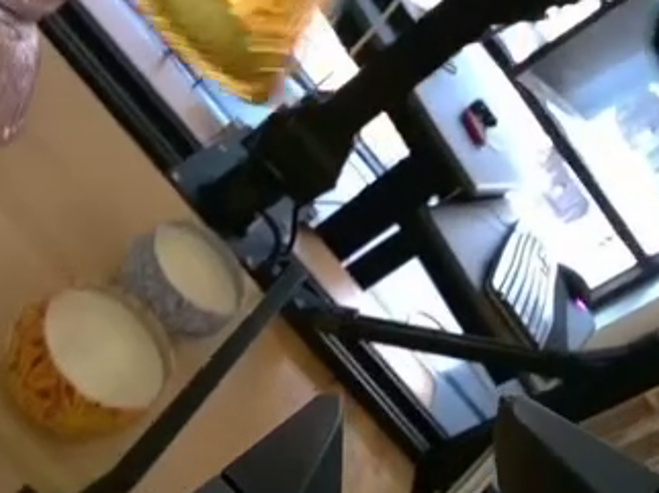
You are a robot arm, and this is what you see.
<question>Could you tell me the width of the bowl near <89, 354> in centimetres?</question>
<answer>6.3 centimetres</answer>
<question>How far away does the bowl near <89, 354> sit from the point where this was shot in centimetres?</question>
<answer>25.5 centimetres</answer>
